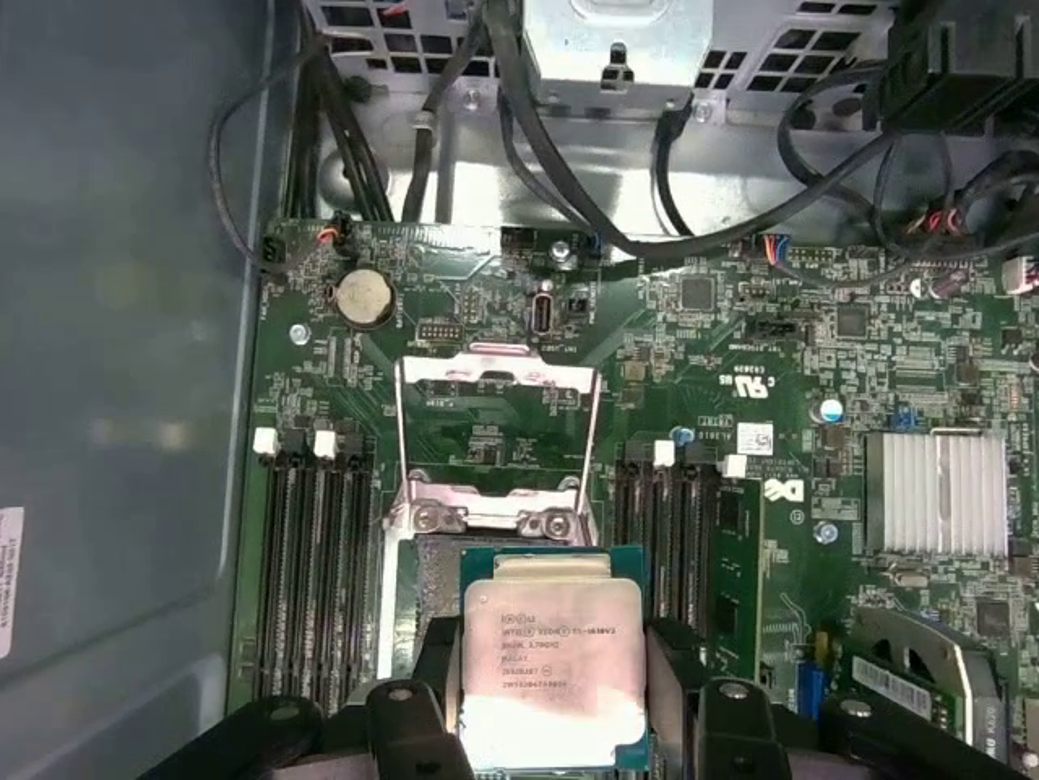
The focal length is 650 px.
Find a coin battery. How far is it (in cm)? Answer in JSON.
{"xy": [361, 298], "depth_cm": 23.3}
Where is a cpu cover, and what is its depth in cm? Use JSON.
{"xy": [497, 372], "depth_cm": 23.3}
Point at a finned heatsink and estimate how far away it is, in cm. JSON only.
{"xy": [944, 488], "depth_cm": 22.3}
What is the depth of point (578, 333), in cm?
23.8
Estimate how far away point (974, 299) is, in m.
0.240
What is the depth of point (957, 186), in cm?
24.2
